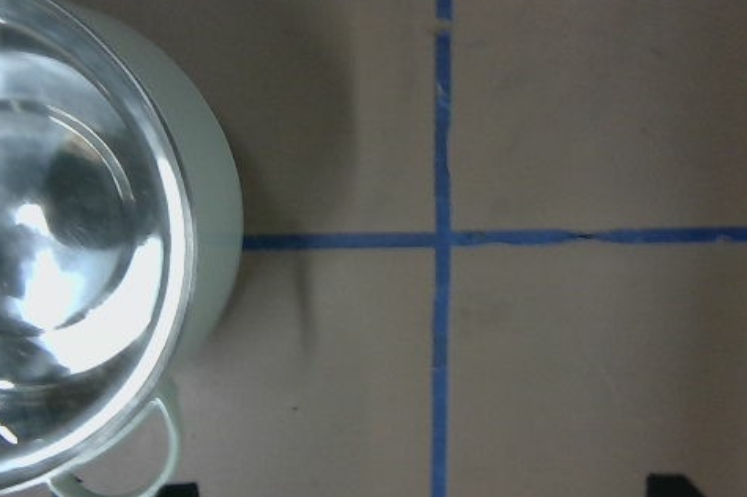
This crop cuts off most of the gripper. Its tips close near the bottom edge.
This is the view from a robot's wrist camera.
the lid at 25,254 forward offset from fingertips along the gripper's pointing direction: 24.7 cm
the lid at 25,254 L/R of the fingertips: Left
